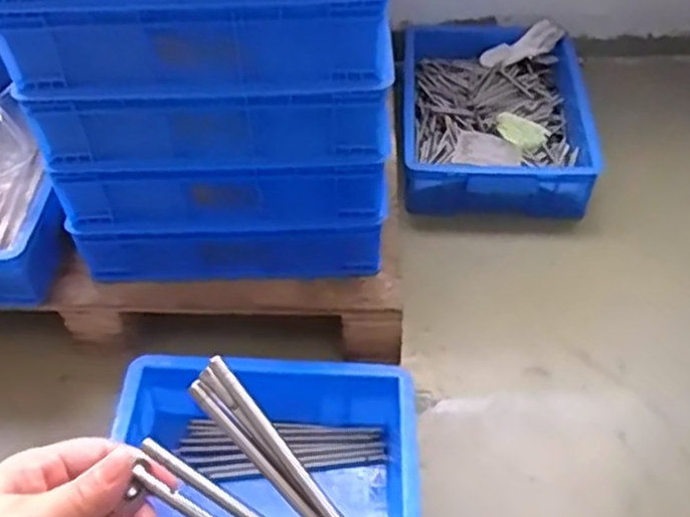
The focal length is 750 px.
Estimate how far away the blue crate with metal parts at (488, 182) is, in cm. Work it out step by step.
Edges: (398, 124), (596, 124)
True size ~ 35.4 cm
Size in the image = 596 - 398 = 198 px
Distance from the camera = focal length * true size / size in the image = 750 * 35.4 / 198 = 134.1 cm
